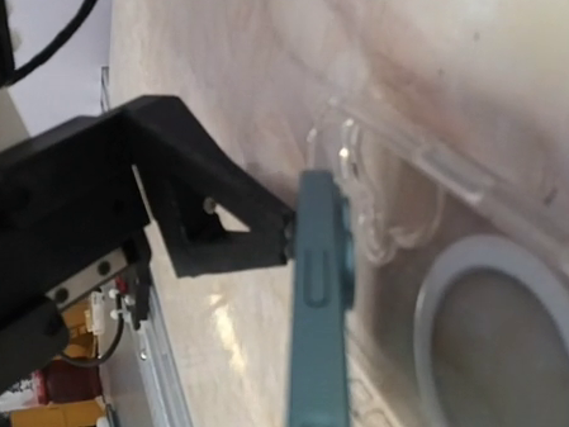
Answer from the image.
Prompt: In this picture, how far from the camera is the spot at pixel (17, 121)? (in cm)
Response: 21.3cm

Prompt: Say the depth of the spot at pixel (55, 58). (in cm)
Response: 68.8cm

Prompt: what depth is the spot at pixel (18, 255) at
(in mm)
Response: 207mm

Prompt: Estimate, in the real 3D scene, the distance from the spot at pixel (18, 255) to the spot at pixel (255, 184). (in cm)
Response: 8.5cm

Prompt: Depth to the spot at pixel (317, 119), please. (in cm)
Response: 19.5cm

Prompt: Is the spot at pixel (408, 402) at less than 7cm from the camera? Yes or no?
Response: No

